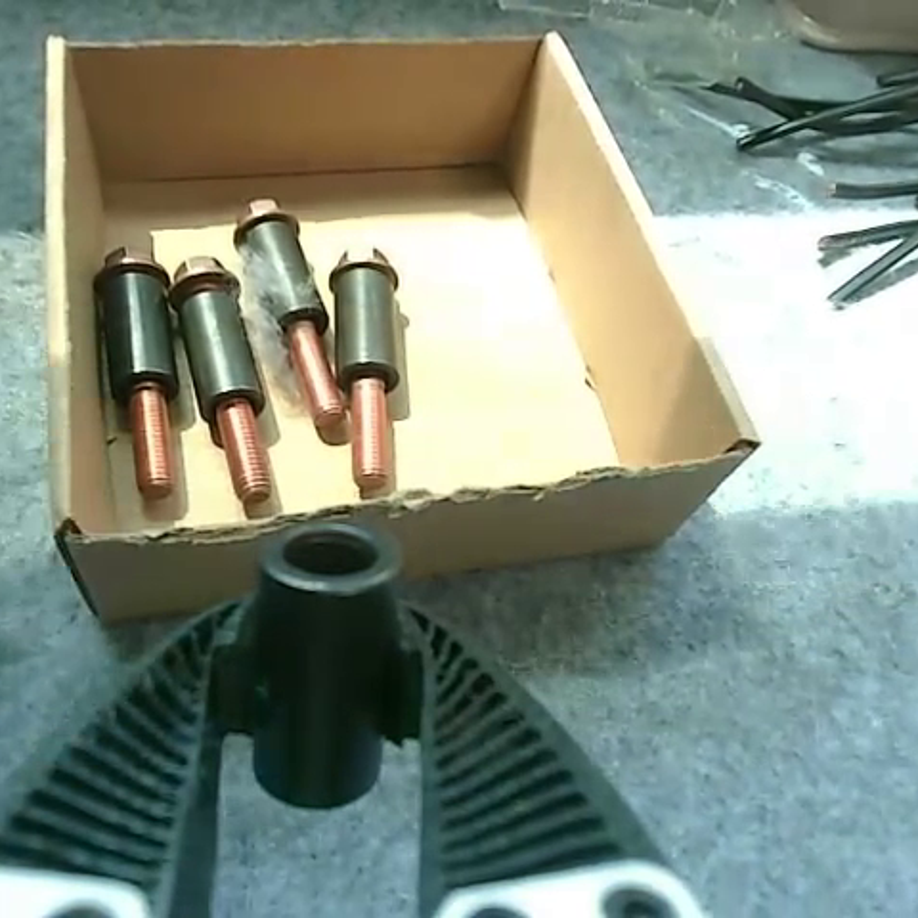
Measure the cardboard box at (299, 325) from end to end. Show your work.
Physical size ≈ 15.2 cm
Endpoints: (48, 330), (687, 319)
Apparent size = √((687 − 48)² + (330 − 319)²) = 639 px
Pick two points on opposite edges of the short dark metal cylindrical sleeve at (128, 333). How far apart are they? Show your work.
Physical size ≈ 1.8 cm
Endpoints: (103, 337), (169, 328)
Apparent size = √((169 − 103)² + (337 − 328)²) = 67 px
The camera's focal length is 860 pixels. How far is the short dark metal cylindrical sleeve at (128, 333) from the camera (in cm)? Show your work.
Distance from the camera = focal length × physical size / apparent size = 860 × 1.8 / 67 = 23.1 cm
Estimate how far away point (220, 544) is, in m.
0.174
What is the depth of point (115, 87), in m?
0.253
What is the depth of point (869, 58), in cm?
38.0
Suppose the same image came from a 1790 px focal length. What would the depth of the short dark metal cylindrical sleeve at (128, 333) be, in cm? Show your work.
Distance from the camera = focal length × physical size / apparent size = 1790 × 1.8 / 67 = 48.1 cm
